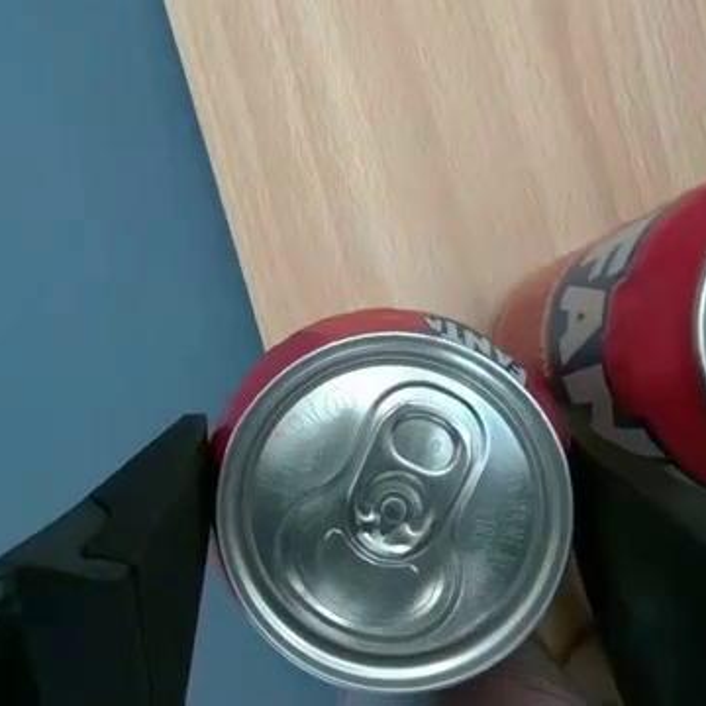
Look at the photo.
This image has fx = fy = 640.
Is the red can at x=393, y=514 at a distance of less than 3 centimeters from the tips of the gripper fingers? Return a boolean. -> true
